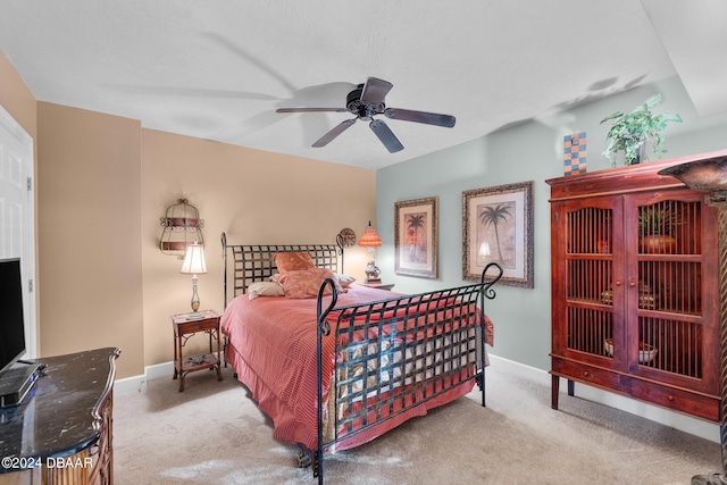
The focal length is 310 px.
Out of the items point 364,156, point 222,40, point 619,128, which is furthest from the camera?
point 364,156

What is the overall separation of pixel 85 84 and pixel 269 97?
4.74 feet

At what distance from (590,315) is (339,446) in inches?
88.3

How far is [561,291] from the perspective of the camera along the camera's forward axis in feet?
8.84

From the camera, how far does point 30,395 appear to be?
122 centimetres

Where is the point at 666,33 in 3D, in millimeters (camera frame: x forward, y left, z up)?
(1652, -1602, 1106)

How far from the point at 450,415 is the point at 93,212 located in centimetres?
382

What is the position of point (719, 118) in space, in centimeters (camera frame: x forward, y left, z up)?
(232, -264, 92)

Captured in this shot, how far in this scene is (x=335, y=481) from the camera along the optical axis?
195 cm

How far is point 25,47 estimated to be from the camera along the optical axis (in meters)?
2.05

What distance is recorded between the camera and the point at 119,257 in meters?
3.15

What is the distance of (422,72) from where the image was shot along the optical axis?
2354mm

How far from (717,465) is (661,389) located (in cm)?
51

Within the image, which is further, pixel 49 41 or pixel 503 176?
pixel 503 176

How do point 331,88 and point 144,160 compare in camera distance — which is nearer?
point 331,88

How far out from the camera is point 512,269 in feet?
11.5

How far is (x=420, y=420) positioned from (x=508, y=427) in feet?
2.26

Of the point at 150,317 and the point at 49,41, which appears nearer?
the point at 49,41

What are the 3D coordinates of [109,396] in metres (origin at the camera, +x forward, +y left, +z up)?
(1.50, 1.22, -0.74)

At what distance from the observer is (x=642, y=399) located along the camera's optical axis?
2.25 m

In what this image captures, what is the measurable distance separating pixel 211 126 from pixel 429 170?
2.85 meters

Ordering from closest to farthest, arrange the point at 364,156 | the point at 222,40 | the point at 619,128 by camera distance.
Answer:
the point at 222,40, the point at 619,128, the point at 364,156

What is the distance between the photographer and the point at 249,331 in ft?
9.50
